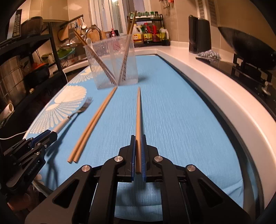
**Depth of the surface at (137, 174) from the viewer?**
Looks like 117 mm.

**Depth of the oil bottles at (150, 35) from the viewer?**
Looks like 914 mm.

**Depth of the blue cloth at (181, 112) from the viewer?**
Looks like 199 mm.

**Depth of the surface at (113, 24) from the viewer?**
Looks like 998 mm.

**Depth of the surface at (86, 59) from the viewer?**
Looks like 1074 mm.

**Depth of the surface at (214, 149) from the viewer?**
Looks like 125 mm.

